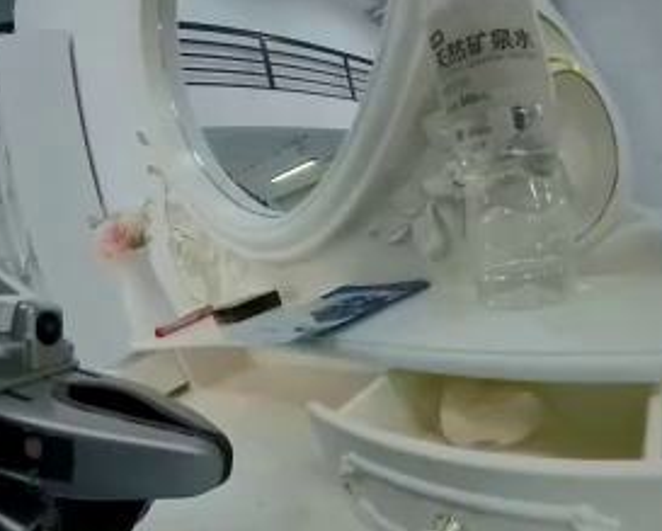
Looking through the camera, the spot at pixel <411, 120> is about 29 centimetres away.
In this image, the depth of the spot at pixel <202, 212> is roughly 55 centimetres.
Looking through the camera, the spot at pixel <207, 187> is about 56 centimetres away.
